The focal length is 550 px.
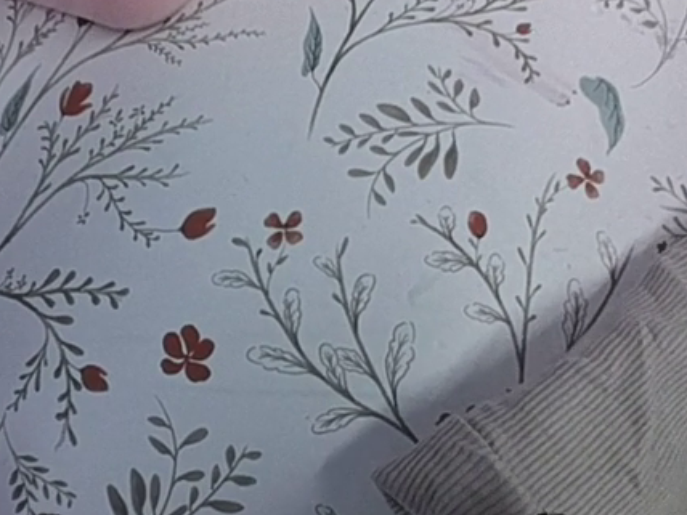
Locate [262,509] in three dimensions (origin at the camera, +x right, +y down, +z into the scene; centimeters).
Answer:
(-2.1, 6.8, 13.6)

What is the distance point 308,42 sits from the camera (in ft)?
0.576

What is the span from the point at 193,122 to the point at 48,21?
0.310 ft

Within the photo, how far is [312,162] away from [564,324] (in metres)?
0.087

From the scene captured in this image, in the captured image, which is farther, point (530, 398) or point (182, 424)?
point (182, 424)

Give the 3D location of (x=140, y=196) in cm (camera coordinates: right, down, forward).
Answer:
(-6.4, -2.0, 16.5)

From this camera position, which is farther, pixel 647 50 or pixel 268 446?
pixel 647 50

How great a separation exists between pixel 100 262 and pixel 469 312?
4.41 inches

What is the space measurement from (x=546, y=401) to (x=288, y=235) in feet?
0.277

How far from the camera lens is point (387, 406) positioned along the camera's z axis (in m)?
0.142

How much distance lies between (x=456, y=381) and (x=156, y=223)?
0.328ft

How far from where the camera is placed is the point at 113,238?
161 millimetres

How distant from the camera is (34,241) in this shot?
164mm

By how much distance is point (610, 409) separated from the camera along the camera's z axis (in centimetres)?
11.0

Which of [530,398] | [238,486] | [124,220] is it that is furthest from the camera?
[124,220]

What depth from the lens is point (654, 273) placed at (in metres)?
0.131

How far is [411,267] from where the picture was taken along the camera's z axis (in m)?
0.152

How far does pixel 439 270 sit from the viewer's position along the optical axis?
0.495 ft

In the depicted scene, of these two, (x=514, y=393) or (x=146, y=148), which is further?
(x=146, y=148)

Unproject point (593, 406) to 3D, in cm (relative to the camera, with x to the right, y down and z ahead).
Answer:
(5.6, 3.2, 11.0)

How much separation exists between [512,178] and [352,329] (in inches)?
2.56

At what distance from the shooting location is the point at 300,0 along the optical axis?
0.595ft

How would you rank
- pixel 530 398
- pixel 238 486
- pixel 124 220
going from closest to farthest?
pixel 530 398, pixel 238 486, pixel 124 220
